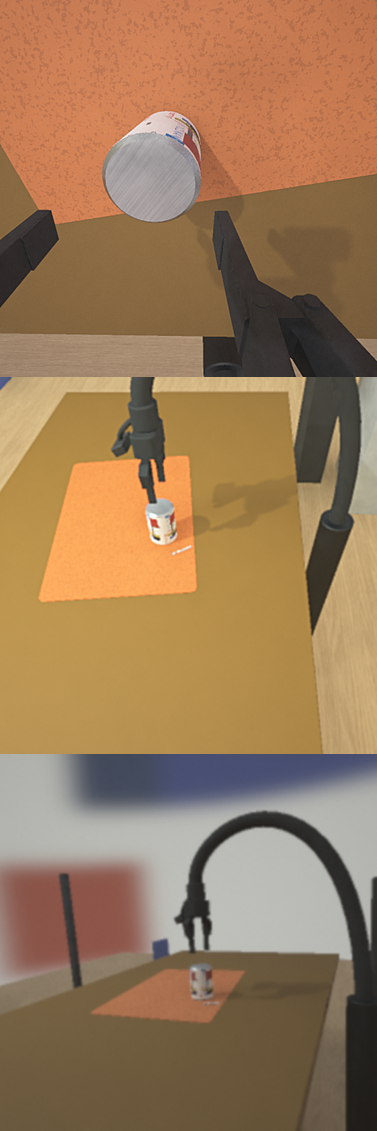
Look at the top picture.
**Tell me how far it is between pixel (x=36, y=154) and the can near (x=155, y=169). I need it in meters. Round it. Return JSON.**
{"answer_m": 0.20}

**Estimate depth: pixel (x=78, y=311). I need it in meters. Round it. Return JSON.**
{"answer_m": 0.41}

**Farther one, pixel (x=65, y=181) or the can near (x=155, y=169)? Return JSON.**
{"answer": "pixel (x=65, y=181)"}

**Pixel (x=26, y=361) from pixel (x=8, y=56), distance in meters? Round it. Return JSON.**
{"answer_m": 2.81}

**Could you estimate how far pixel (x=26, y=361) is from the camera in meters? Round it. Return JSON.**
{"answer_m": 2.05}

